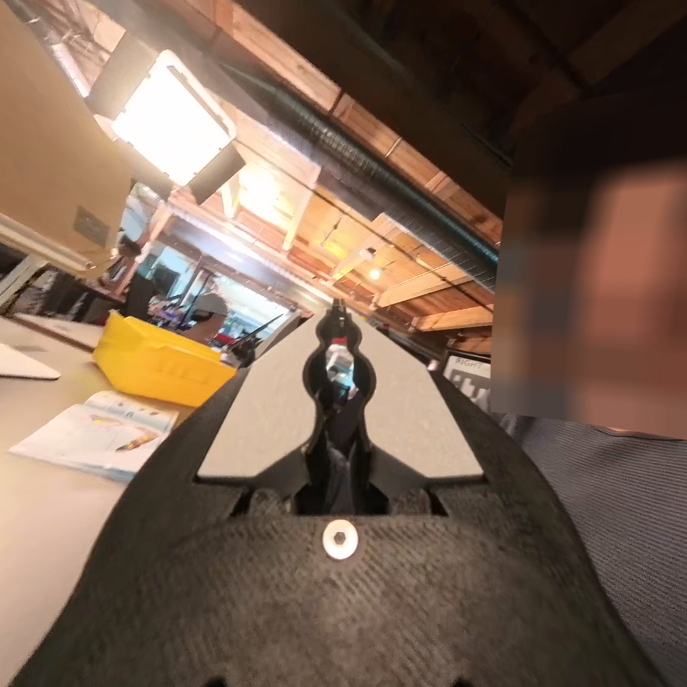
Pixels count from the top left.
less depth (pixel (511, 66) vs the counter at pixel (48, 520)): The counter at pixel (48, 520)
straight-line distance the counter at pixel (48, 520) to pixel (113, 543): 8.3 in
pixel (635, 551) depth value: 9.1 in
far object pixel (113, 543) vs pixel (133, 290): Pixel (133, 290)
pixel (585, 518) depth: 10.6 in
measured depth of pixel (390, 54): 80.3 in
